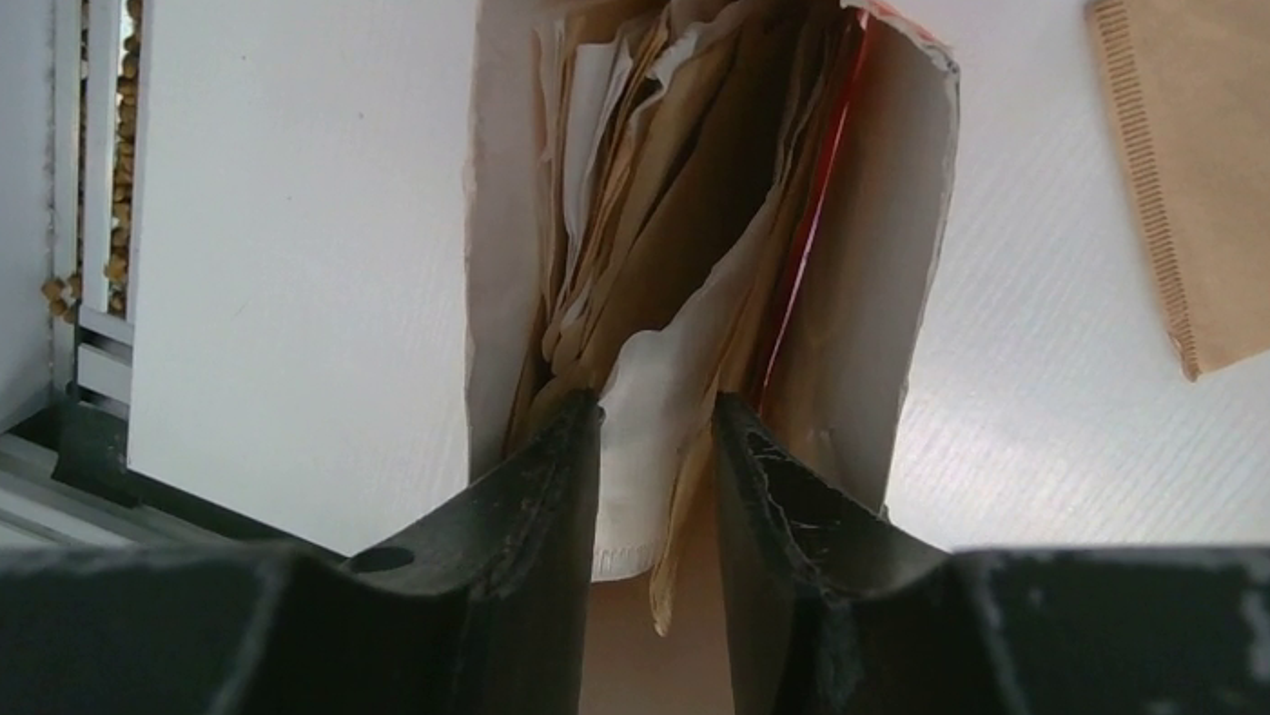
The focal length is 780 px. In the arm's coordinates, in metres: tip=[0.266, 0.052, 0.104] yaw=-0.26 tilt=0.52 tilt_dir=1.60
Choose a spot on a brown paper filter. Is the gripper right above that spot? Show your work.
Brown paper filter: pixel (1260, 42)
Spot straight below the gripper: (654, 406)
Offset right in the picture: about 0.135 m
Offset up in the picture: about 0.063 m
Picture right, in the arm's axes = (cos(yaw), sin(yaw)) = (cos(-0.26), sin(-0.26)) = (0.966, -0.257)
Picture up, in the arm's axes = (-sin(yaw), cos(yaw)) = (0.257, 0.966)
Move = offset right * picture right + offset up * picture up = 0.135 * (0.966, -0.257) + 0.063 * (0.257, 0.966) = (0.147, 0.026) m
Goal = tip + move = (0.266, 0.052) + (0.147, 0.026) = (0.413, 0.078) m
Length of the move = sqrt(0.147^2 + 0.026^2) = 0.149 m
Lined up (within 0.02 m)? 0.149 >= 0.02, so no
